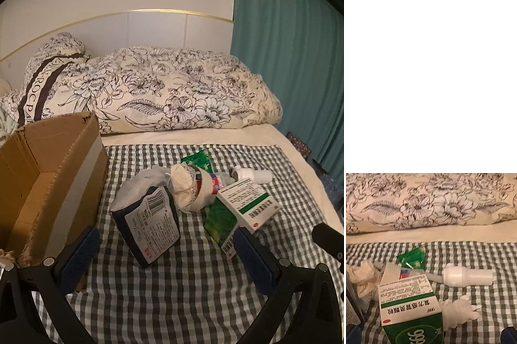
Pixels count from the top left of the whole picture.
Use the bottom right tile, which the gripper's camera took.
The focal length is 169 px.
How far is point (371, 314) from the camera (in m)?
0.32
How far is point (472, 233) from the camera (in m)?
0.49
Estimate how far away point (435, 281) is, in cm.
35.6
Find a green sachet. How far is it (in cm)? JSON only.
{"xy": [412, 258], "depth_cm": 37.9}
